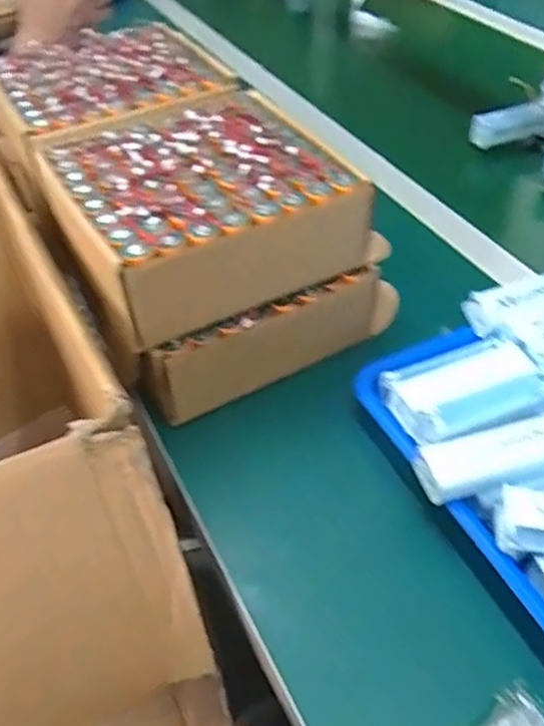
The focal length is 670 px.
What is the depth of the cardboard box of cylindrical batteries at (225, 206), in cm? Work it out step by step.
Edges: (92, 286), (368, 180)
Actual size: about 23.2 cm
Size in pixels = sqrt((368 - 92)^2 + (286 - 180)^2) = 296 px
Depth = focal length * actual size / size in pixels = 670 * 23.2 / 296 = 52.5 cm
